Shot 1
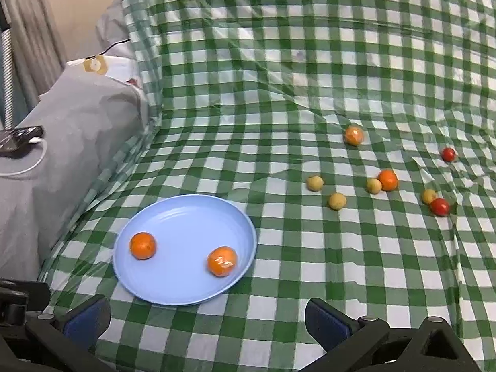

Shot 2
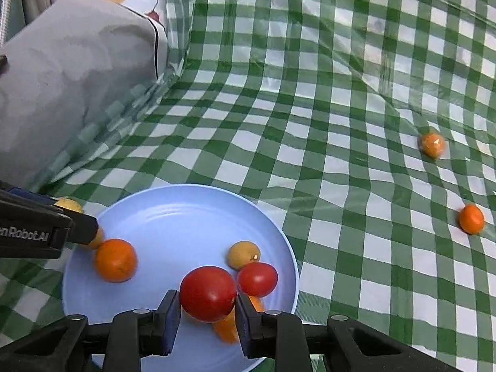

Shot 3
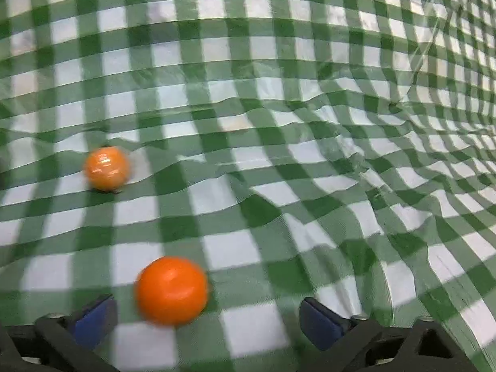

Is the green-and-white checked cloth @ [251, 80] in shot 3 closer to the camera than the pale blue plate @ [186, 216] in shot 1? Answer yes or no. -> Yes.
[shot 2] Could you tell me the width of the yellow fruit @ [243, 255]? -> 2.1 centimetres.
